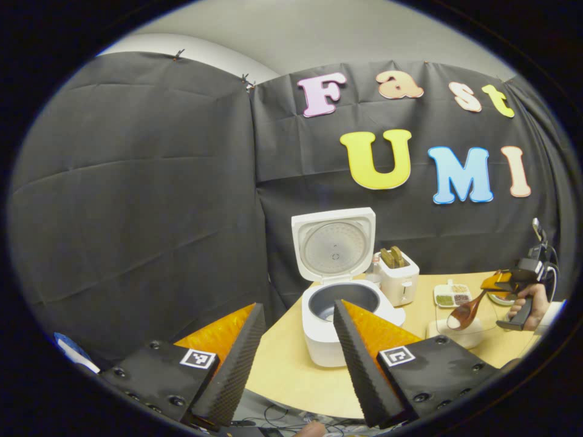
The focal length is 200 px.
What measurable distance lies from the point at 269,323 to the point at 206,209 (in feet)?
2.90

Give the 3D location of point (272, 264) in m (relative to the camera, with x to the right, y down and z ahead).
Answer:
(-0.123, 0.335, 1.196)

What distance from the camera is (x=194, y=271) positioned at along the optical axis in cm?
73.6

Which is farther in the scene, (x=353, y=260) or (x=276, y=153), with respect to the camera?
(x=276, y=153)

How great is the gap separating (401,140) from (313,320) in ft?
3.09

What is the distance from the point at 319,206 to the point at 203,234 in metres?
0.61

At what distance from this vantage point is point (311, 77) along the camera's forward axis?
0.92 metres

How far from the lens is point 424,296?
1.947ft

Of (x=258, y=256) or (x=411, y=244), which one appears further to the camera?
(x=258, y=256)

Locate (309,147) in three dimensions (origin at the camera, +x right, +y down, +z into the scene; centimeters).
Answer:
(9.8, -45.1, 100.8)

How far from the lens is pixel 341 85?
85.5 cm

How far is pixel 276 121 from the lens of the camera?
1.07 meters

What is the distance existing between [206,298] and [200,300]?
0.04 metres

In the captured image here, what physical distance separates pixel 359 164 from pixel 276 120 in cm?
61.4

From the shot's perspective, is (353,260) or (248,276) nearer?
(353,260)

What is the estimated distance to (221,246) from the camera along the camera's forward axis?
2.918 feet

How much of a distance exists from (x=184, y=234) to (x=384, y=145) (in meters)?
1.04

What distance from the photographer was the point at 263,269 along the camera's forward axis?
111.5 centimetres

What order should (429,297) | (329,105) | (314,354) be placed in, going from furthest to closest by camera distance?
(329,105) > (429,297) > (314,354)

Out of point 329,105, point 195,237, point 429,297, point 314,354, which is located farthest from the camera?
point 329,105

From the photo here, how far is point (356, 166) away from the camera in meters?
0.91

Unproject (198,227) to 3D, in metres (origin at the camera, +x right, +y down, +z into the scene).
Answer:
(-0.411, 0.046, 0.791)

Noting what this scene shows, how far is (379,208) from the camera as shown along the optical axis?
2.961ft
